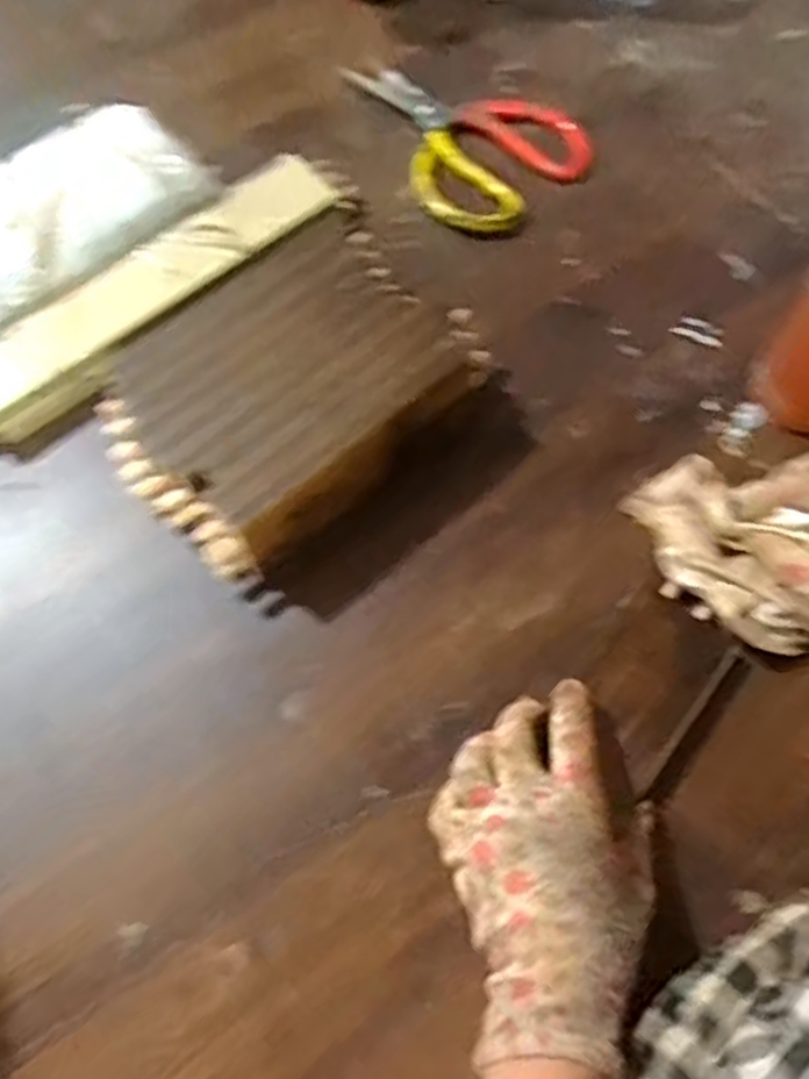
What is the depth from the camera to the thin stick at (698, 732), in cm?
45.8
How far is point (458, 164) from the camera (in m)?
0.645
